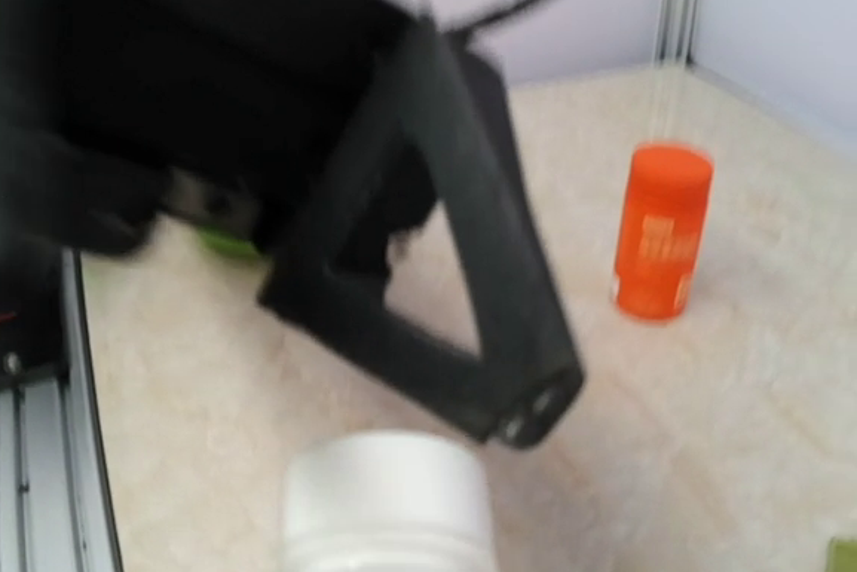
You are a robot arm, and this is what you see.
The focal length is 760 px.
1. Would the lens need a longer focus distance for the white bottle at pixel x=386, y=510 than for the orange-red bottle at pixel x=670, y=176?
No
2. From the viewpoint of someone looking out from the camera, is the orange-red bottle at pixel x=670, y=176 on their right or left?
Right
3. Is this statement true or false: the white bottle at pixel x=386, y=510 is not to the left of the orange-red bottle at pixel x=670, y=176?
False
